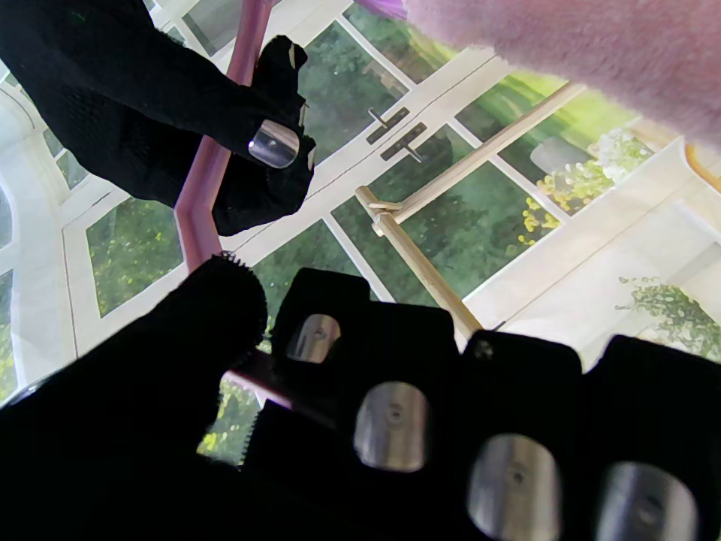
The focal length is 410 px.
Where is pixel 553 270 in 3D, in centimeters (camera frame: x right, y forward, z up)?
(20.9, 44.4, 0.0)

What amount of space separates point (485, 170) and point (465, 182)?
0.094 ft

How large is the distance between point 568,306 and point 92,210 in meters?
0.75

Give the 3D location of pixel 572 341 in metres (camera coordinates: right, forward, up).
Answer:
(0.216, 0.416, -0.072)

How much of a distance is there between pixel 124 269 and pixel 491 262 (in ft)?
1.75

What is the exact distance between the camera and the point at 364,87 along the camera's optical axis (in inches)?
24.07

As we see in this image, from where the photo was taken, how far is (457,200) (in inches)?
19.67

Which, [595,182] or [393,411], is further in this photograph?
[595,182]

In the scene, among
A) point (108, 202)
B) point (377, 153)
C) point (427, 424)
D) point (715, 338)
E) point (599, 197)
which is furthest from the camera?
point (108, 202)

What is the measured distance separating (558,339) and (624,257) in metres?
0.12

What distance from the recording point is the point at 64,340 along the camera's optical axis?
1.957 ft

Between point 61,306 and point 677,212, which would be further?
point 61,306

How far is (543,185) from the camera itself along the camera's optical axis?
484 mm

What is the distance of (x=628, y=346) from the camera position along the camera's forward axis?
0.234ft

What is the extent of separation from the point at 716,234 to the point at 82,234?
881 mm

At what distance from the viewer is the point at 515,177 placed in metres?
0.49

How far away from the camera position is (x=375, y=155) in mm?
563

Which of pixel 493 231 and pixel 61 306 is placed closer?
pixel 493 231

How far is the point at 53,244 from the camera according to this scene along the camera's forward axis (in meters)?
0.70

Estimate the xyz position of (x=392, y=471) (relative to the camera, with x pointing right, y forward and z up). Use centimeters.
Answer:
(0.5, 6.3, -3.1)

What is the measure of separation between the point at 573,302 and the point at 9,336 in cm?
80.5

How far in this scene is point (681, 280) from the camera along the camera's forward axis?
416 mm

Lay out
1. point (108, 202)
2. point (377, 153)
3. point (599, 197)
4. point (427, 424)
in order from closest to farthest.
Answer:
point (427, 424) → point (599, 197) → point (377, 153) → point (108, 202)
